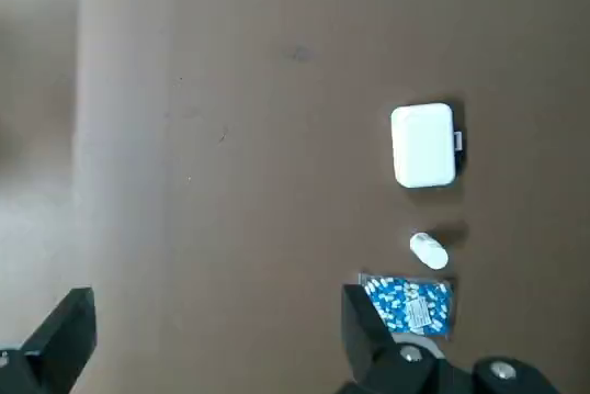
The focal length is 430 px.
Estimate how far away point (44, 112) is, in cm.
60.2
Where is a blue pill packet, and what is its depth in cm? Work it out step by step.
Location: (408, 304)
Edge pixels: (404, 332), (407, 278)
Span in pixels = sqrt((407 - 404)^2 + (332 - 278)^2) = 54 px
Physical span ≈ 7.9 cm
Distance from the camera = focal length * physical span / span in pixels = 430 * 7.9 / 54 = 62.9 cm
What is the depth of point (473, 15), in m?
0.566
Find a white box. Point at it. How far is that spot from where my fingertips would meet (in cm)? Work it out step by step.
Where the fingertips would meet: pixel (221, 290), depth ≈ 15.6 cm
White box: pixel (423, 146), depth ≈ 54.9 cm
Forward = object depth - fingertip depth = 54.9 - 15.6 = 39.3 cm
Right of the fingertips ≈ 24.1 cm
Down from the fingertips ≈ -4.8 cm
Distance = sqrt(forward^2 + right^2 + down^2) = sqrt(39.3^2 + 24.1^2 + (-4.8)^2) = 46.4 cm
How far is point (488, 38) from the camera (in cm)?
56.9
